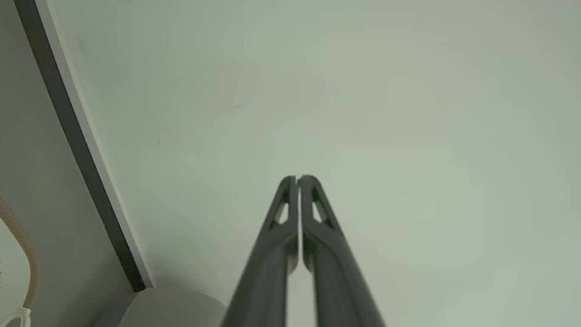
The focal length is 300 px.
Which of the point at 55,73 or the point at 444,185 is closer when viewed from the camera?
the point at 55,73

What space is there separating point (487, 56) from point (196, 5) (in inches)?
20.43

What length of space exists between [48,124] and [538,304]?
130.5 cm

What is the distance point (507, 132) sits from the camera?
0.577 meters

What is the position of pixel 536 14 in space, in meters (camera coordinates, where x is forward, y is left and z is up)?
(0.474, -0.418, 0.254)

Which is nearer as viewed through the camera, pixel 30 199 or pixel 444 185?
pixel 30 199

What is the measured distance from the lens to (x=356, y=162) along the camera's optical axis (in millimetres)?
628

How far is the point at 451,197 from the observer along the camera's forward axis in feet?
2.161

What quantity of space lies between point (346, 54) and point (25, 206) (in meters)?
0.646

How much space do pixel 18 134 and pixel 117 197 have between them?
236 mm

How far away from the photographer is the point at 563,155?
0.591 m

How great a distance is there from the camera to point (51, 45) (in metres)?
0.515

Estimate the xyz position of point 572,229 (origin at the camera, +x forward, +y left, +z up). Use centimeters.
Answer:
(67.3, -68.0, -15.8)

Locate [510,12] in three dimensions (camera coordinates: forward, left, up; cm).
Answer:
(47.6, -37.2, 25.5)

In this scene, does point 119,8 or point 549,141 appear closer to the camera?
point 119,8

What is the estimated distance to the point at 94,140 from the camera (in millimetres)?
609

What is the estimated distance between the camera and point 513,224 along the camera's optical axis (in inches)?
26.87

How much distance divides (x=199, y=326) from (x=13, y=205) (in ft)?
1.396

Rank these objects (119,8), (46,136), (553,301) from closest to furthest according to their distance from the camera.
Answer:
1. (119,8)
2. (46,136)
3. (553,301)

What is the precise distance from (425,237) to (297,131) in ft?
1.389

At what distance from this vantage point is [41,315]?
0.548 metres

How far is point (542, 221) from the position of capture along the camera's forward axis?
673mm

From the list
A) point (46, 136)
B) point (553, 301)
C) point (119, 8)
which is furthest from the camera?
point (553, 301)
